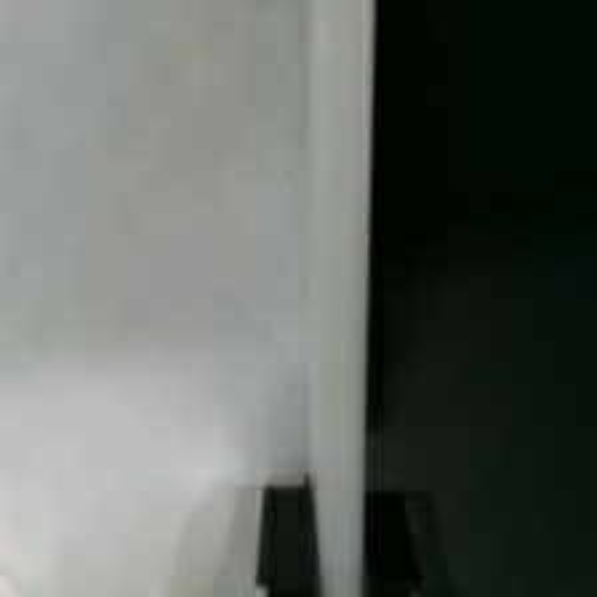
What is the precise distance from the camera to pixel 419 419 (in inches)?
4.08
